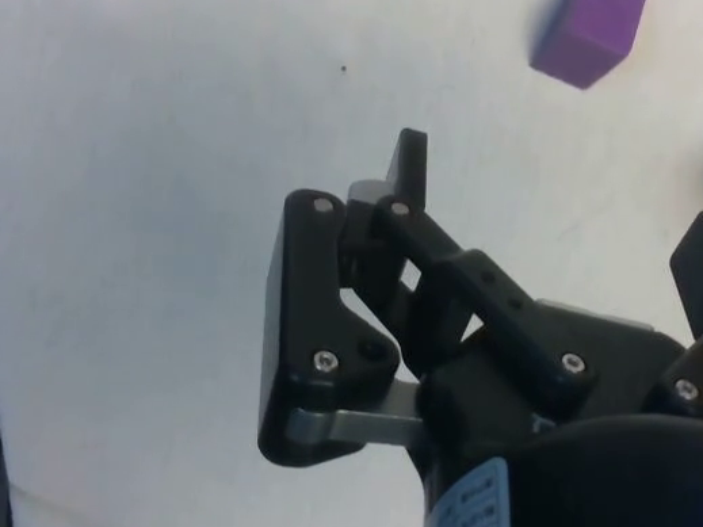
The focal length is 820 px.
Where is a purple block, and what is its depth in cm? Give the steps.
Pixel: (591, 37)
Opposite edges: (562, 4), (633, 43)
Apparent span = √((633 − 562)² + (43 − 4)²) = 81 px
Physical span ≈ 3.4 cm
Distance = focal length × physical span / apparent span = 820 × 3.4 / 81 = 34.4 cm
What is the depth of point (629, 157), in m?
0.398
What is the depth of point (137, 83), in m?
0.377
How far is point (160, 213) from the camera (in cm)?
41.9
